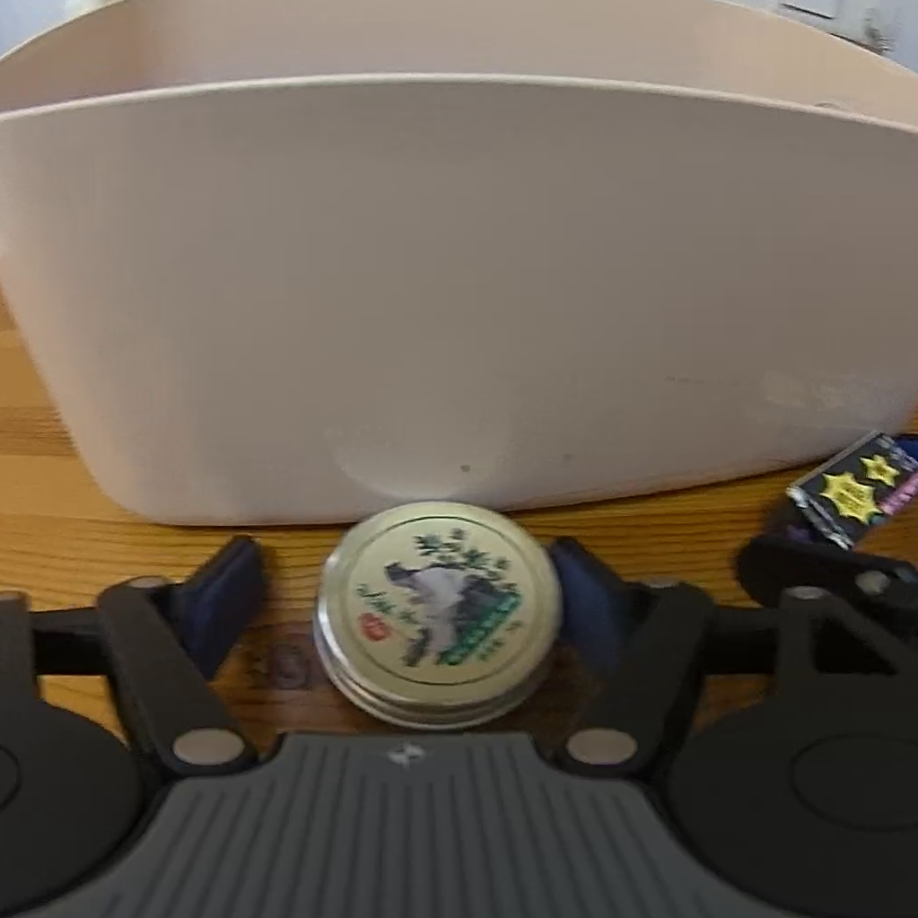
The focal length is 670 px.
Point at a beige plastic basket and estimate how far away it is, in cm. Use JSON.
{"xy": [323, 245], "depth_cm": 10.6}
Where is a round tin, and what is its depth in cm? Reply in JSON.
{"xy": [438, 606], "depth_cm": 13.2}
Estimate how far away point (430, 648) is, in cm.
12.5
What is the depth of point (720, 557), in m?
0.169
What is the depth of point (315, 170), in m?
0.096
